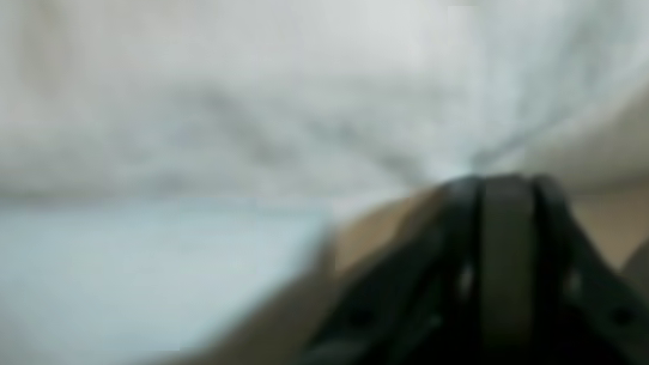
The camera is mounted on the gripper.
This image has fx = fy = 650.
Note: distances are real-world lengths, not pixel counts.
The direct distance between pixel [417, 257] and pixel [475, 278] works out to 0.011 metres.
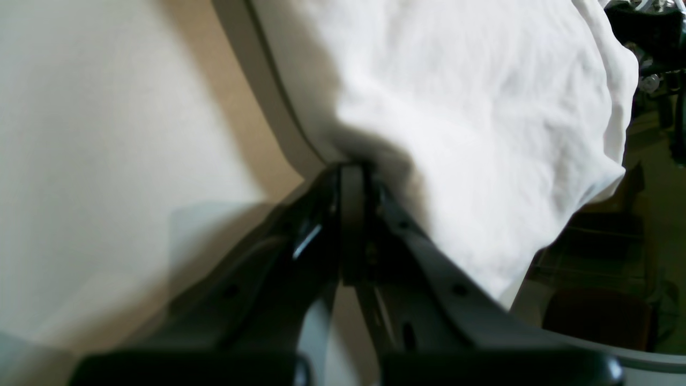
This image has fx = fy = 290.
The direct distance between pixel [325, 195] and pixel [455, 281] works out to 0.048 metres.
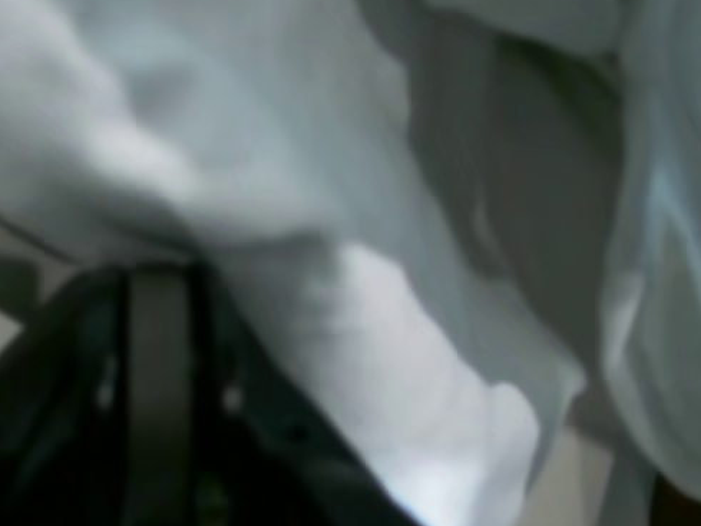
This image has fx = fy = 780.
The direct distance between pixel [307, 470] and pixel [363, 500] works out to 0.006 metres.
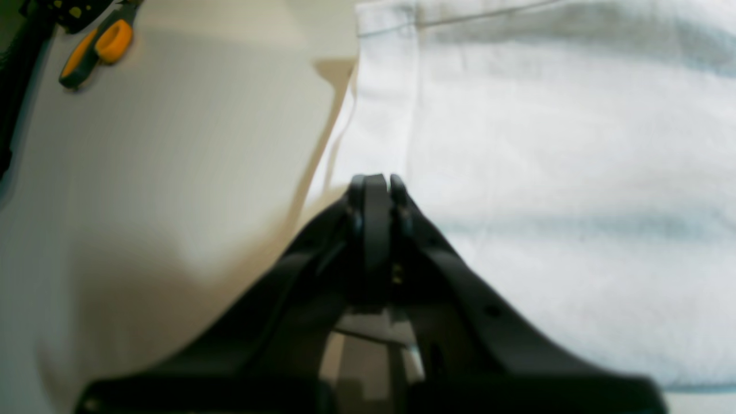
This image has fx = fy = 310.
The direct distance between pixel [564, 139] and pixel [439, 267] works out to 0.096 metres.
